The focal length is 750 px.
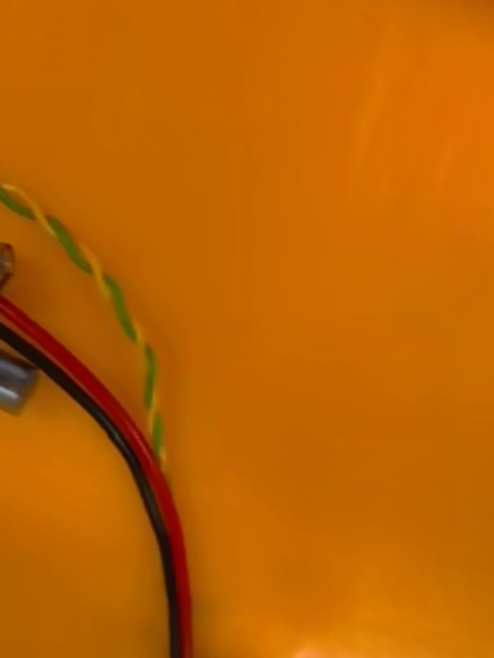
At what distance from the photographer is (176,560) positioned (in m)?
0.108

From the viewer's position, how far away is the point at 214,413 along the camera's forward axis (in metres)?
0.104

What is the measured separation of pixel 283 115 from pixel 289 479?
0.159ft

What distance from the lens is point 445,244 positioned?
0.326 feet

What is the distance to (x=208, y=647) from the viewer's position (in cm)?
11.4

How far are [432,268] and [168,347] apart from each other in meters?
0.036

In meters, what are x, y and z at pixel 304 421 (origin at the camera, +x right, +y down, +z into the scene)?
(0.008, 0.013, 0.105)

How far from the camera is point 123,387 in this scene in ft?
0.335

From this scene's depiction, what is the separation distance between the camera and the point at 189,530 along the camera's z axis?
108 millimetres

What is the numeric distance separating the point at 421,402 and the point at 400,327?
0.037ft

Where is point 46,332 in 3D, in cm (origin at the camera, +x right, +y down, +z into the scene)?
(-2.7, 0.0, 9.9)

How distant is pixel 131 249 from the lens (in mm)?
98

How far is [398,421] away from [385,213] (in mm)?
28

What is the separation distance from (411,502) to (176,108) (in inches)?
2.47

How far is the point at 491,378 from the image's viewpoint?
104 mm

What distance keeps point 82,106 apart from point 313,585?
0.246 ft

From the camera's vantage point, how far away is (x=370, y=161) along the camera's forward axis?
9.6cm

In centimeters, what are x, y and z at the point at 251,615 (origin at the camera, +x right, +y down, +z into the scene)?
(0.1, 4.5, 11.2)
